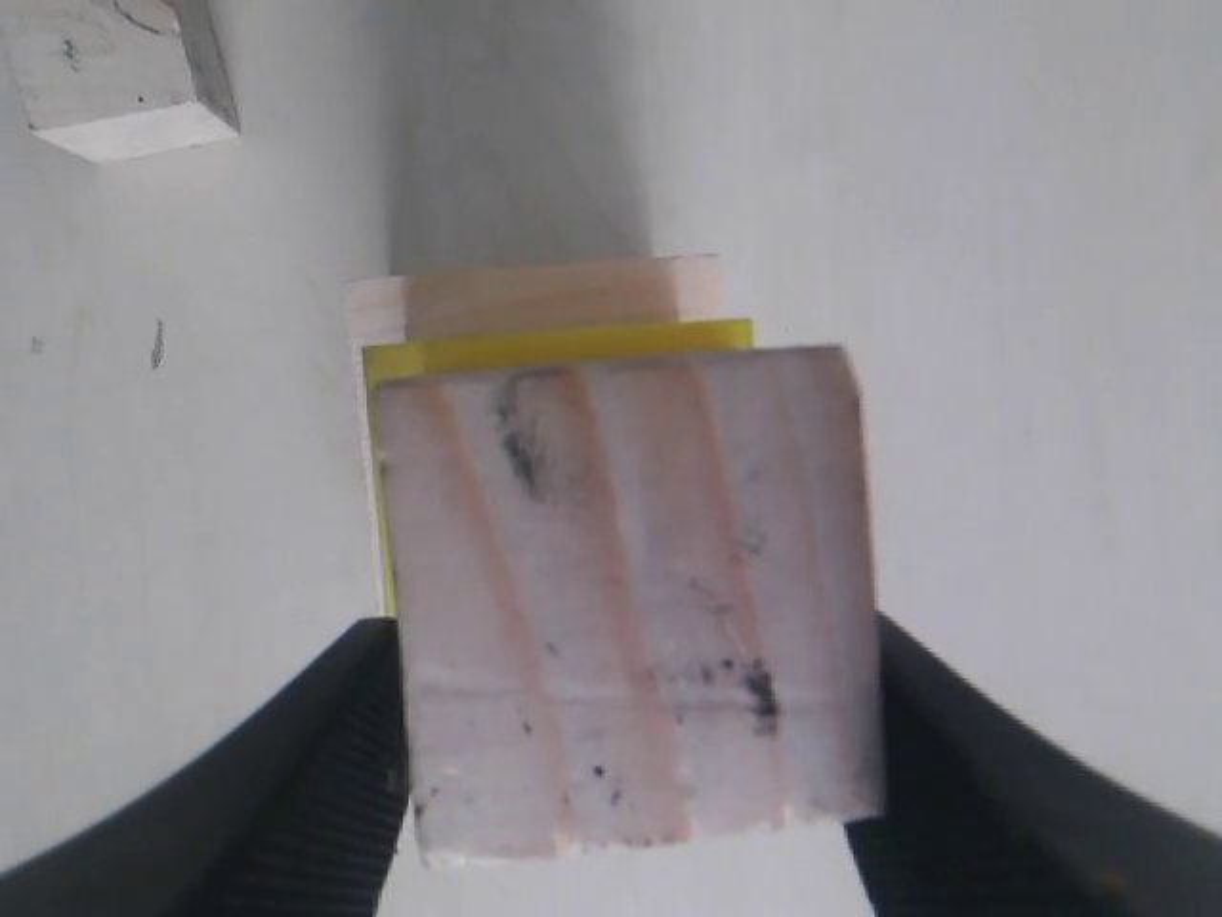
[request] Can I get the width of the greyish grainy cube at column 631, row 602? Give it in m. Reply in plain English.
[reply] The breadth of the greyish grainy cube at column 631, row 602 is about 0.052 m.
[request] From the smallest bare wood cube at column 113, row 73, how far is the greyish grainy cube at column 631, row 602? Give it in m. Reply in plain English.
[reply] Straight-line distance, the smallest bare wood cube at column 113, row 73 to the greyish grainy cube at column 631, row 602: 0.218 m.
[request] How far is the greyish grainy cube at column 631, row 602 from where the picture was taken? Give it in m. Reply in plain English.
[reply] Measured from the camera, the greyish grainy cube at column 631, row 602 is 0.102 m away.
